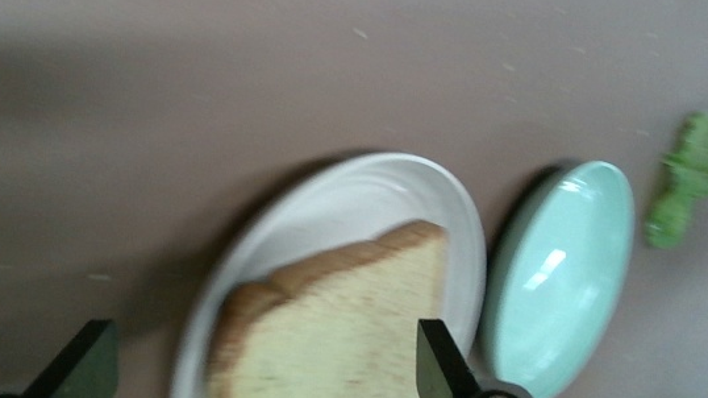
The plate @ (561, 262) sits 365 mm from the gripper's fingertips.
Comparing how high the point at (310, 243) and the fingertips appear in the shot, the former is higher.
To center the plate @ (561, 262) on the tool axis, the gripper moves 236 mm right and 70 mm down.
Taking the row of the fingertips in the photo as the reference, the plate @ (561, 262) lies above it.
